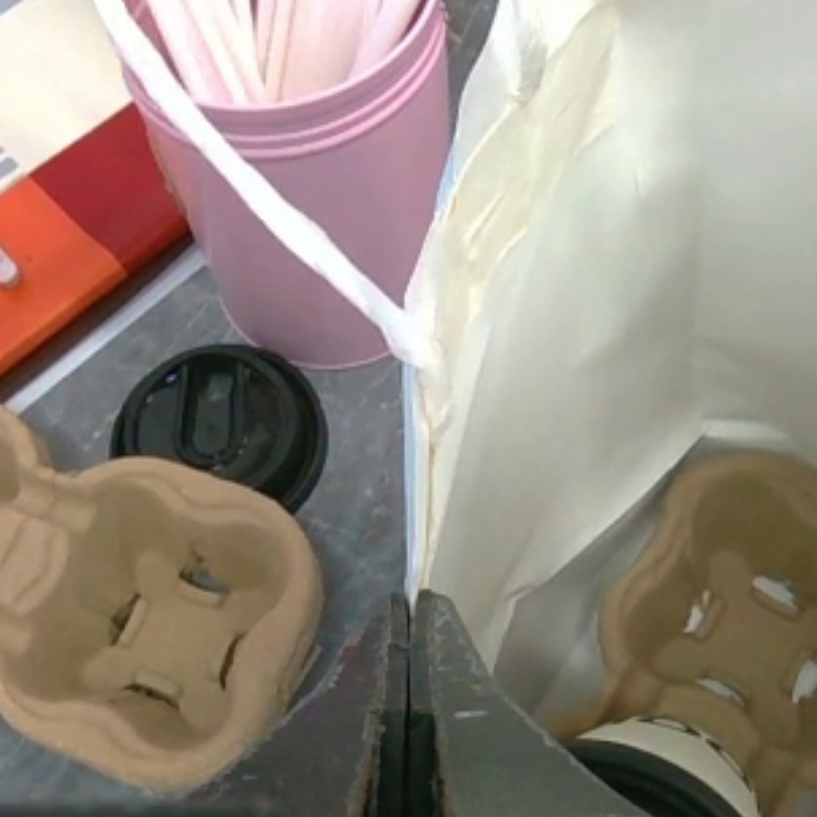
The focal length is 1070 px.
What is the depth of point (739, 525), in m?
0.378
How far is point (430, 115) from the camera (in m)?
0.358
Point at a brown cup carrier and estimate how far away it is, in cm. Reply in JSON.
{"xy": [131, 603], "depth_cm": 40.2}
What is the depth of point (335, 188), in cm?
35.1
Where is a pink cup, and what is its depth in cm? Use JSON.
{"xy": [356, 153], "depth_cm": 34.1}
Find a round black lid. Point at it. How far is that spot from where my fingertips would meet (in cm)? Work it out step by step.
Where the fingertips would meet: at (411, 618), depth ≈ 14.9 cm
Round black lid: at (229, 411), depth ≈ 43.3 cm
Forward = object depth - fingertip depth = 43.3 - 14.9 = 28.4 cm
Right of the fingertips ≈ -7.7 cm
Down from the fingertips ≈ -4.9 cm
Total distance = √(forward² + right² + down²) = √(28.4² + (-7.7)² + (-4.9)²) = 29.8 cm
